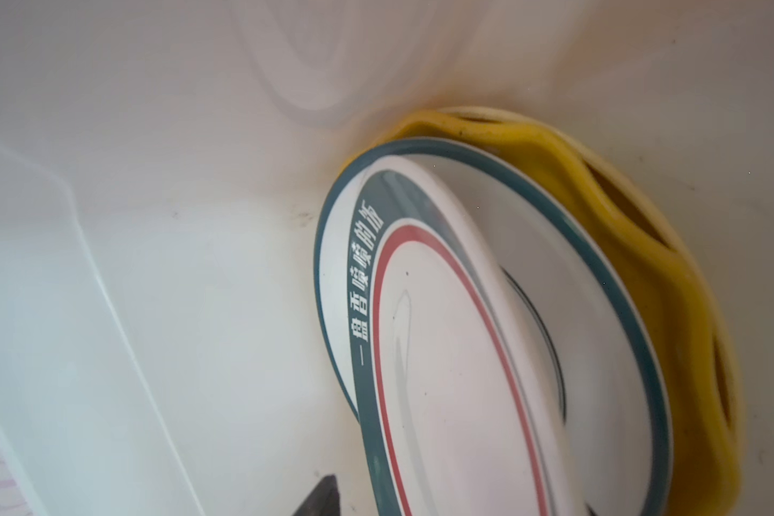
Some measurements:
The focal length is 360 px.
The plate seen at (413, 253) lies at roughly 12.0 cm from the camera.
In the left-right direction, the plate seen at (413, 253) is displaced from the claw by 0.7 cm to the left.
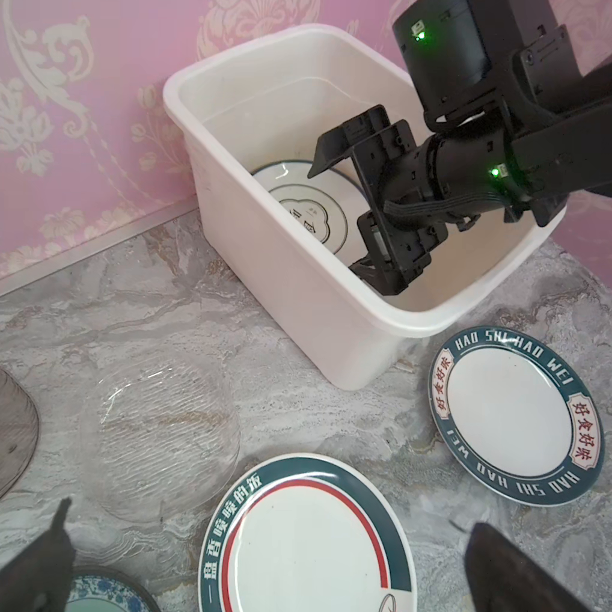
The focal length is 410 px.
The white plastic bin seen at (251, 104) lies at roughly 43.8 cm from the camera.
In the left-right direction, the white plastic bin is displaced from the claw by 1.3 cm to the left.
